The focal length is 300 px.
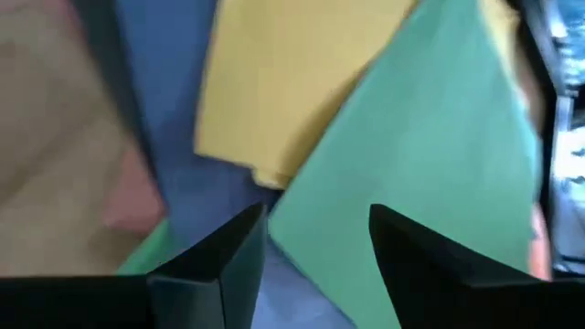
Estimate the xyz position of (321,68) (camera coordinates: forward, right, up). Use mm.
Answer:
(163, 15, 54)

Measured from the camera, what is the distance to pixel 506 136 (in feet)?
0.974

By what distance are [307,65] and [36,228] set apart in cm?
13.2

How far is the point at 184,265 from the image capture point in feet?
0.197

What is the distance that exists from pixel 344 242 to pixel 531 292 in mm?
119

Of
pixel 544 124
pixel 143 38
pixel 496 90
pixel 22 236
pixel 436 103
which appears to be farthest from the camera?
pixel 544 124

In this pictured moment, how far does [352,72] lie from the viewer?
0.580ft

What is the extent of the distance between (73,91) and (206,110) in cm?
4.5

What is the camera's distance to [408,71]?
0.686ft

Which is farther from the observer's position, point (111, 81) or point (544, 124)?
point (544, 124)

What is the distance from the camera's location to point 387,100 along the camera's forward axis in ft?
0.632

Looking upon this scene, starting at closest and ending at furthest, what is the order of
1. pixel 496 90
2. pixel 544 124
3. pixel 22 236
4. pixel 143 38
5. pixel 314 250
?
1. pixel 22 236
2. pixel 143 38
3. pixel 314 250
4. pixel 496 90
5. pixel 544 124

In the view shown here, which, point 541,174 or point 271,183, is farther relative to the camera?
point 541,174

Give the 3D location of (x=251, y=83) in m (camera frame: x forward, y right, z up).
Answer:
(0.137, -0.019, 0.038)

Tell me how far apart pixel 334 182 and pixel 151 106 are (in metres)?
0.095

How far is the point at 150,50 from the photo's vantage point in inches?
4.47

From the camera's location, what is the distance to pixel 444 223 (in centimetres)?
22.1

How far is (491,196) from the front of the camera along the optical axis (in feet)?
0.876

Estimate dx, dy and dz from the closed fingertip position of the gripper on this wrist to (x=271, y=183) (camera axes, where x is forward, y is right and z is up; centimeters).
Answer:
(2.9, -2.0, 1.0)

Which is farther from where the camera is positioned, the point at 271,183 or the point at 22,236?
the point at 271,183

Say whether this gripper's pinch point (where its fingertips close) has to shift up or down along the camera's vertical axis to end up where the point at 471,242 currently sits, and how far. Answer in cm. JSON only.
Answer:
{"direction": "down", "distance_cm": 4.5}

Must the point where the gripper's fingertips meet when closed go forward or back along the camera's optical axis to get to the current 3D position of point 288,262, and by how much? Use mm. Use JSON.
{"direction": "forward", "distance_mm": 31}

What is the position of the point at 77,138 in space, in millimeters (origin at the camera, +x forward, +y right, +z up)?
(98, -72, 9)

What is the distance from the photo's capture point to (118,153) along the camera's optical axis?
10.5cm

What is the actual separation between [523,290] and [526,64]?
1.468ft

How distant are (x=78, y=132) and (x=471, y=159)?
27.3 centimetres

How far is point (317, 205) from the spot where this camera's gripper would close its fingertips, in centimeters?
4.2
